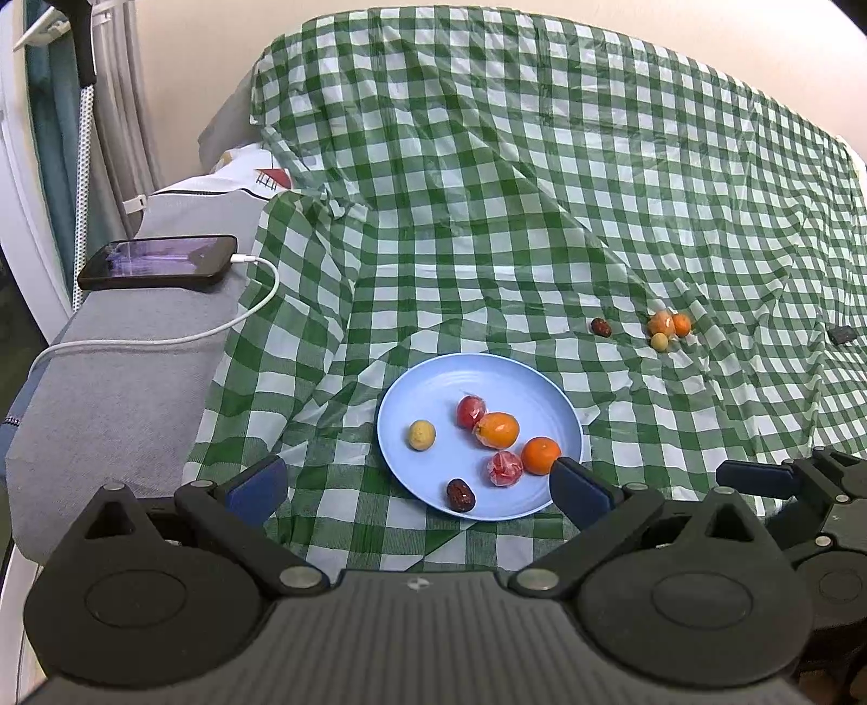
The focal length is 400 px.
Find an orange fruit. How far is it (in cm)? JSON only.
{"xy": [540, 451], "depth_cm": 34.9}
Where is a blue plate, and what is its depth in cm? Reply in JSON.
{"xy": [428, 390], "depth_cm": 41.9}
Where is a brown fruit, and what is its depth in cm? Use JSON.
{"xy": [600, 326], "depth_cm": 50.8}
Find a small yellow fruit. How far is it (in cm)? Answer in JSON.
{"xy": [422, 434], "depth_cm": 36.3}
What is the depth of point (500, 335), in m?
0.50
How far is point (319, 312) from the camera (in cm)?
43.6
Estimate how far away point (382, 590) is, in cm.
5.7
